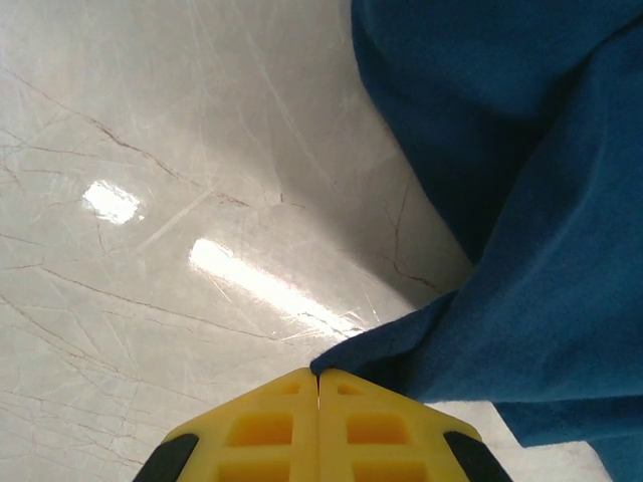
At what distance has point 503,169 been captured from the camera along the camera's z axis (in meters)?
0.126

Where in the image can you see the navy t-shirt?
(521, 201)

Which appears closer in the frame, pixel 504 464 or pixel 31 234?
pixel 31 234

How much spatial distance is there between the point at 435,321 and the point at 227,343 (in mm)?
78

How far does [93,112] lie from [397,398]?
0.350 ft

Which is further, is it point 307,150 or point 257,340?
point 257,340

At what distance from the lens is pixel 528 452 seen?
0.197m

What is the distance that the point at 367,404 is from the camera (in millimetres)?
72

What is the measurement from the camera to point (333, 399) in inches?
2.91

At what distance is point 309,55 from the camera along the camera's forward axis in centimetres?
10.6

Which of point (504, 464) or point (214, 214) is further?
point (504, 464)

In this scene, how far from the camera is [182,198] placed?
0.122 metres

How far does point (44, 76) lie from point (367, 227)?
0.101 metres

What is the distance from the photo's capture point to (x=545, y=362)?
6.34 inches

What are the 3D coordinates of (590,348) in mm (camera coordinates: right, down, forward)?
(113, 44, 161)

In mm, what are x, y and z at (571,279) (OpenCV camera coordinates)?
(95, 14, 145)

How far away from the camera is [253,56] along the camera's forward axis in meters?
0.105

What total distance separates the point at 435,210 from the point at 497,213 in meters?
0.021
